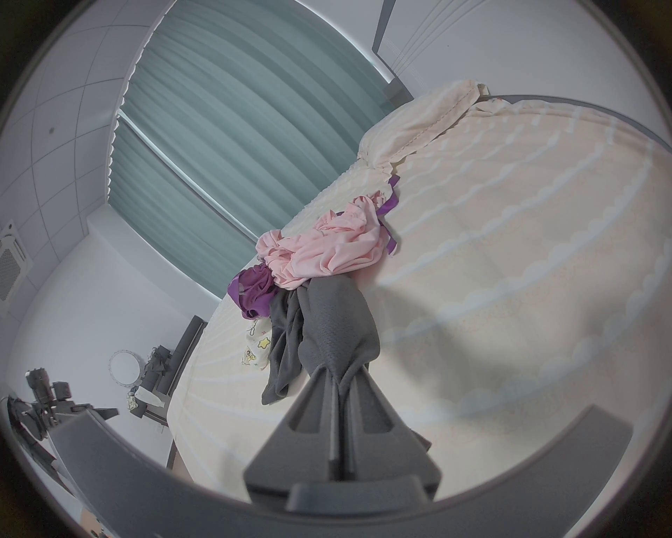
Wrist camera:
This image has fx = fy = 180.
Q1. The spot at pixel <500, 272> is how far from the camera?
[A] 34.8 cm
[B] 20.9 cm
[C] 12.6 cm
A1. C

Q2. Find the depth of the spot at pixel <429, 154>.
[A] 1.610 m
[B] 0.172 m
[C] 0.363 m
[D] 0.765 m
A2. C

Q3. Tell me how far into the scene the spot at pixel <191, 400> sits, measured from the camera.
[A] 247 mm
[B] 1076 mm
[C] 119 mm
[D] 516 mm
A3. D

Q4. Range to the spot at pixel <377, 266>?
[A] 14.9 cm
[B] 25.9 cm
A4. B

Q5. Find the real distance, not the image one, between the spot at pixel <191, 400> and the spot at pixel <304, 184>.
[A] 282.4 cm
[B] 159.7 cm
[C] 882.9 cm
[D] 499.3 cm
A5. B

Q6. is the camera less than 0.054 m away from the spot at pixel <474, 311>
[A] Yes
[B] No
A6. B

